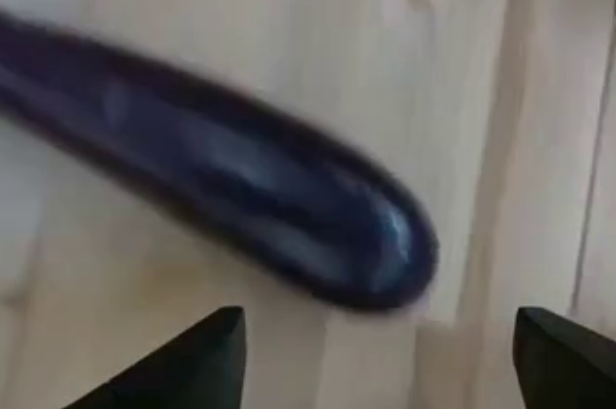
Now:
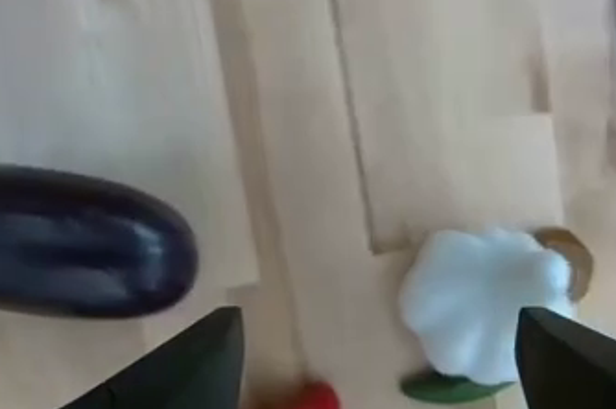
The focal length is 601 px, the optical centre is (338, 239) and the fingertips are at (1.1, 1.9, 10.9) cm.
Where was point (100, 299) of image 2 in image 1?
[317, 274]
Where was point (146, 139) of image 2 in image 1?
[404, 149]
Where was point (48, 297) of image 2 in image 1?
[269, 252]
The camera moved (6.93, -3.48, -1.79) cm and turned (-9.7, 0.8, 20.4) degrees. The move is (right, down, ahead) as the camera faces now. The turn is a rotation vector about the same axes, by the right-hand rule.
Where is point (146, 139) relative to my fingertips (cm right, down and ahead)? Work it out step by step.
Same point in image 1: (404, 149)
Lens distortion: small
With the camera's turn undone = (404, 149) rotated by (9.7, -0.8, -20.4) degrees = (343, 27)
Shift in x = 343 - 146 = 197 px
Pixels from centre = 343 - 338 = 5 px
Depth = (focal length * move right - pixels from centre * move ahead) / shift = (601 * 6.93 - 5 * (-1.79)) / 197 = (4164.93 - (-8.95)) / 197 = 4173.88 / 197 = 21.2 cm
Right of the camera = (x - centre x) * depth / focal length = (146 - 338) * 21.2 / 601 = -6.8 cm
Down from the camera = (y - centre y) * depth / focal length = (139 - 239) * 21.2 / 601 = -3.5 cm
Offset = (right, down, depth) - fingertips = (-6.8, -3.5, 21.2) - (1.1, 1.9, 10.9) = (-7.9, -5.4, 10.3) cm
If I closed now, would that point be between the fingertips? no
